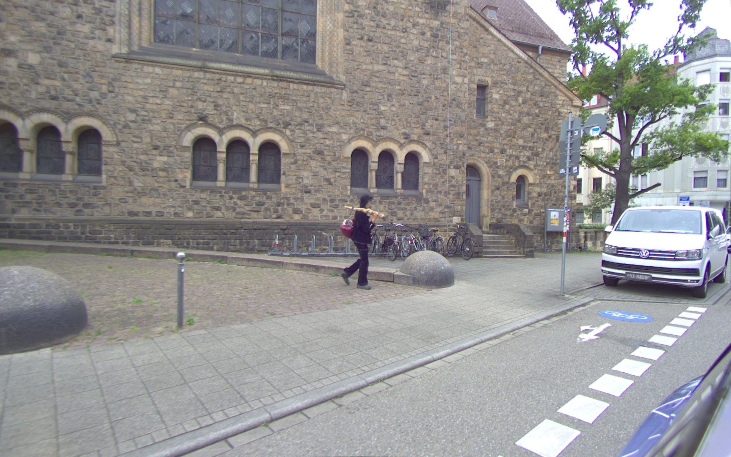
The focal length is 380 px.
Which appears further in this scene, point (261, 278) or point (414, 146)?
point (414, 146)

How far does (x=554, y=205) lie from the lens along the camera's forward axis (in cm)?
1685

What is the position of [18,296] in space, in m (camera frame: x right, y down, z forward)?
(-3.46, 0.70, 3.83)

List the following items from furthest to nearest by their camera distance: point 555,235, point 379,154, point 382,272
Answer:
point 555,235 > point 379,154 > point 382,272

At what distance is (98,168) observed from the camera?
11.7 meters

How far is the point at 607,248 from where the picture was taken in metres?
8.89

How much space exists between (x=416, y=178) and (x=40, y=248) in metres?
11.6

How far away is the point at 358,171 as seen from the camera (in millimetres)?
14022

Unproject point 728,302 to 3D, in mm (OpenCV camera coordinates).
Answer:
(7190, 1470, 7394)

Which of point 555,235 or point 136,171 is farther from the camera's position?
point 555,235

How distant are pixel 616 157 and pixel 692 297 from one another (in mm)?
35806

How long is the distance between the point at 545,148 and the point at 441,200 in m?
6.33

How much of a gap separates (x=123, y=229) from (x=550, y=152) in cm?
1719

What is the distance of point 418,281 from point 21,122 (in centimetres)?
1196

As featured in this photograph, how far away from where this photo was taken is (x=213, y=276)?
25.6ft

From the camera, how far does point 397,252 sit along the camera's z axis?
1190 cm

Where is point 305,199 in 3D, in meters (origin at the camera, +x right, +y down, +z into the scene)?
(-1.92, -0.82, 13.10)

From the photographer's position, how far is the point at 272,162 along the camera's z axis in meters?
13.2

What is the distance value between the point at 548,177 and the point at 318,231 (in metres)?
11.0

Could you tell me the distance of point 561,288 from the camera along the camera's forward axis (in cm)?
804

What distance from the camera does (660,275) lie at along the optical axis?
7.84m

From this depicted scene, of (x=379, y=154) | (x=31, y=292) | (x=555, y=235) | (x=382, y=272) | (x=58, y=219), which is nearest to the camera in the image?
(x=31, y=292)

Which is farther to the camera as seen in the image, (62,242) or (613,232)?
(62,242)
